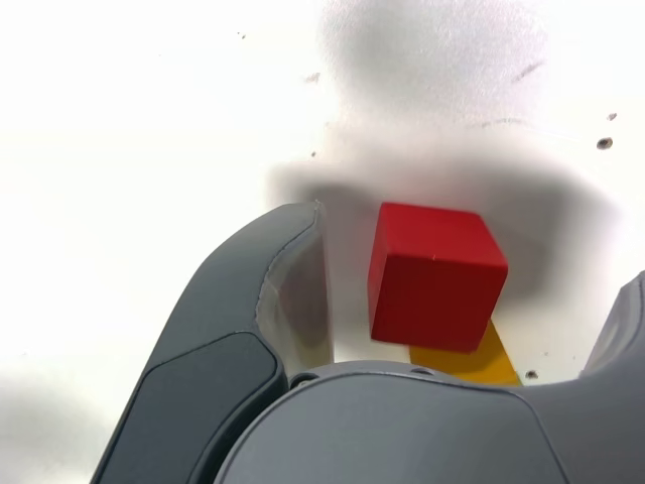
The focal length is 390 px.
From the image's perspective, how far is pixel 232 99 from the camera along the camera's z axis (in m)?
0.146

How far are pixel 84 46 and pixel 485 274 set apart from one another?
0.526 ft

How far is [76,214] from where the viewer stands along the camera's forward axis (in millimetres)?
175

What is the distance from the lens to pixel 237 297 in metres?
0.084

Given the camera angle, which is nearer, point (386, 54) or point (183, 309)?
point (183, 309)

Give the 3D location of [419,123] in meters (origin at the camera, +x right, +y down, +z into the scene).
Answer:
(0.037, -0.044, 0.145)

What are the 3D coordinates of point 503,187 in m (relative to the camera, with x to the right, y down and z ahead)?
(0.073, -0.022, 0.155)

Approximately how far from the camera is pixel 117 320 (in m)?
0.205

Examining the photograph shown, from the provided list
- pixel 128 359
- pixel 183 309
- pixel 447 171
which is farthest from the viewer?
pixel 128 359

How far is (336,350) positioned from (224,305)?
133 millimetres

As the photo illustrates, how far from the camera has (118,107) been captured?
0.150 metres

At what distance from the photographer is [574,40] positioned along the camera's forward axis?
128mm

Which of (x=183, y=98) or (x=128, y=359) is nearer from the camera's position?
(x=183, y=98)

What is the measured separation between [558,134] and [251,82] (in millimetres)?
114

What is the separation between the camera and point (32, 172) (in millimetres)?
167

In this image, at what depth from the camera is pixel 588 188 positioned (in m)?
0.153

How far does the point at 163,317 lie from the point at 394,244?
0.132 metres

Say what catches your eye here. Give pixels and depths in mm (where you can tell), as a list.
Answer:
- red cube (433, 274): 126 mm
- yellow cube (474, 361)
